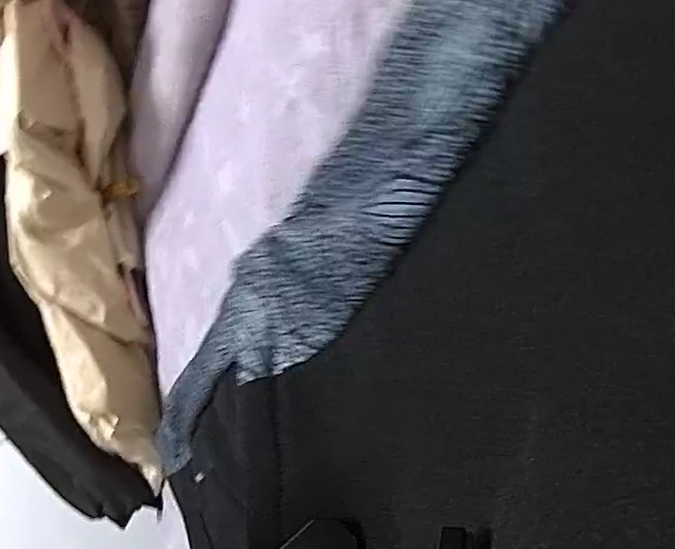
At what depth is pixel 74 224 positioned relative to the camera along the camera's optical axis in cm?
45.7

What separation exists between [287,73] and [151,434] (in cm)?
39.6

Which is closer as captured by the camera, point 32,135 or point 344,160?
point 344,160

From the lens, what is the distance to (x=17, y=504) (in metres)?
1.343

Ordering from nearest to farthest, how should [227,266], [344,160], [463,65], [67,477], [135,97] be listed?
[463,65] < [344,160] < [227,266] < [135,97] < [67,477]

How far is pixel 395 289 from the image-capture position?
0.488 feet

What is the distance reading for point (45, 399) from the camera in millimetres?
543

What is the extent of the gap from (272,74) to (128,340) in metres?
0.333

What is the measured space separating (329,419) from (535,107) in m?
0.109

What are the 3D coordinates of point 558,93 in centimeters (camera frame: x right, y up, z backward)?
(3.5, 3.1, -10.0)

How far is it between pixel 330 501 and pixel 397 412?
0.148 feet

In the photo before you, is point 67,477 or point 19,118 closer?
point 19,118

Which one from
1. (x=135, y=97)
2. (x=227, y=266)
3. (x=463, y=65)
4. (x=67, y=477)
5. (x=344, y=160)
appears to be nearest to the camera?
(x=463, y=65)

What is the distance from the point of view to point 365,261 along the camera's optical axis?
0.512 ft

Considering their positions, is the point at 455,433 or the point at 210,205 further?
the point at 210,205

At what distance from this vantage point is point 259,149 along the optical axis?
0.883ft

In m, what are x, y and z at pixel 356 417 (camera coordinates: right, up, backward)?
(0.005, -0.038, -0.168)

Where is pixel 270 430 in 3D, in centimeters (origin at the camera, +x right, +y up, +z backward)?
(-2.3, -5.1, -21.0)

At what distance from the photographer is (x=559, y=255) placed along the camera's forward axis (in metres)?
0.102

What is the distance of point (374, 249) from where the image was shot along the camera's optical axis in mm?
152

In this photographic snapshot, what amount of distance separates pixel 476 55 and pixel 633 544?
9.1 cm

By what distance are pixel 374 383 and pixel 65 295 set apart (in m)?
0.394

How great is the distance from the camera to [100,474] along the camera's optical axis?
58.2 cm
